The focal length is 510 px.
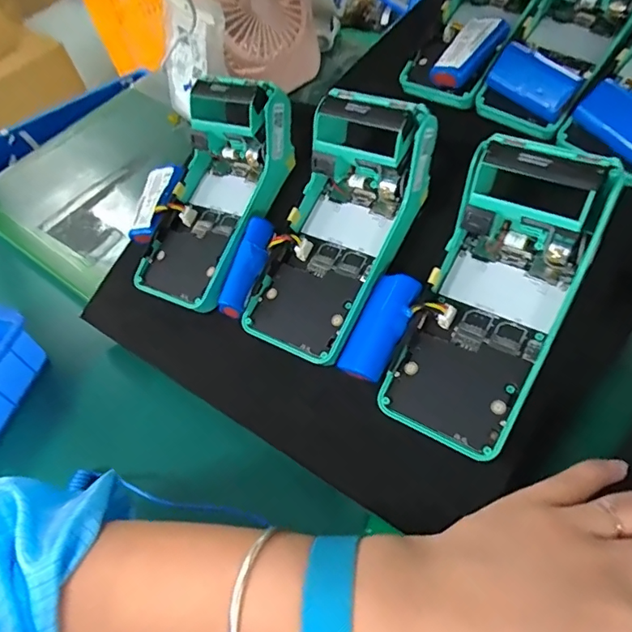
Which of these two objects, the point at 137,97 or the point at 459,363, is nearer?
the point at 459,363

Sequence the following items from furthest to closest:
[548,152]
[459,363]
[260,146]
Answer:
1. [260,146]
2. [459,363]
3. [548,152]

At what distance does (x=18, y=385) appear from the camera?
39.5cm

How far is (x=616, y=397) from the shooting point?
0.334 meters

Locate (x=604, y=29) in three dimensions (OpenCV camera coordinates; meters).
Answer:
(0.244, -0.243, 0.434)

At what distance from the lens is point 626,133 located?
1.222ft

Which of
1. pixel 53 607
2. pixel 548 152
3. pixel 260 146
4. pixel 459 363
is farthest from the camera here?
pixel 260 146

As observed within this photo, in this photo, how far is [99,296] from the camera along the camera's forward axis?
0.419 meters

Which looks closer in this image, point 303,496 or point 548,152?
point 548,152

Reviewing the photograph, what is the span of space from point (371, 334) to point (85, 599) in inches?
7.54

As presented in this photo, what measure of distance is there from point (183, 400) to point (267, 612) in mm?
188

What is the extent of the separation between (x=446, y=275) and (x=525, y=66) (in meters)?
0.202

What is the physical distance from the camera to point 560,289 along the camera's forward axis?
29.4cm

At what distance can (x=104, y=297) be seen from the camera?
16.40 inches

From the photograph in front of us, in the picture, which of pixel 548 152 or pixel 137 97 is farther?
pixel 137 97

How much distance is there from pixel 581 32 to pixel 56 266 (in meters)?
0.513

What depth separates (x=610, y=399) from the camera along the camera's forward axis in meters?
0.333

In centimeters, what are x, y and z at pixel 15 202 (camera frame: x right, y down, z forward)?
(-34.5, -13.0, 58.8)

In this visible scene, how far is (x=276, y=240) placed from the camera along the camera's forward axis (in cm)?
34.9

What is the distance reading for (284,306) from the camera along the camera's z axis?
353 millimetres

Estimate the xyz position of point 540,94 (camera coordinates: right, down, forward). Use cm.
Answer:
(17.3, -17.1, 39.6)

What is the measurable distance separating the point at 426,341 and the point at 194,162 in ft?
0.769

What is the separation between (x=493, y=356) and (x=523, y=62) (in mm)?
251
